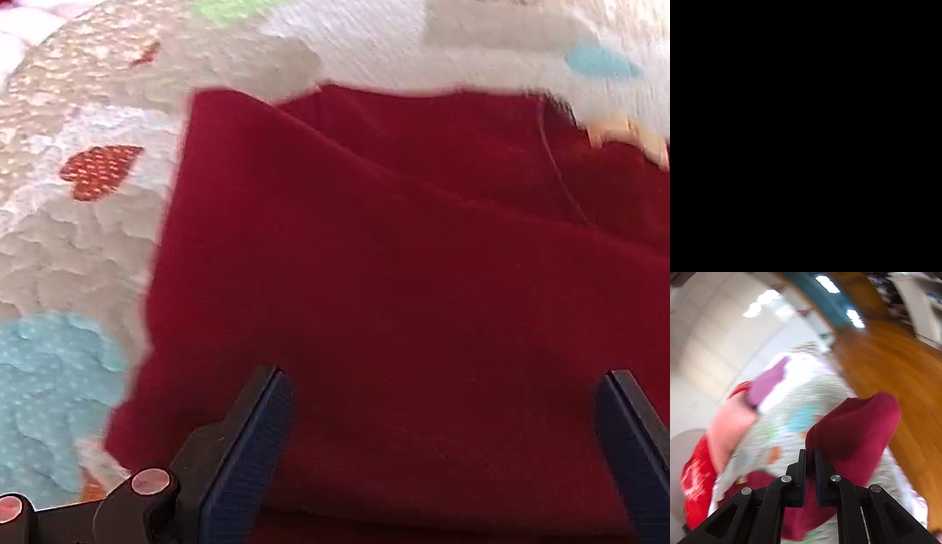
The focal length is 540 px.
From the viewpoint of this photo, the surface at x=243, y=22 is 33 cm away.
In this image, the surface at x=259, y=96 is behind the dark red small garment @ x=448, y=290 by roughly 10 cm.
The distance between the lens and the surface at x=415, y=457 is 14 cm.
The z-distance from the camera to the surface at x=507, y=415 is 15 cm.
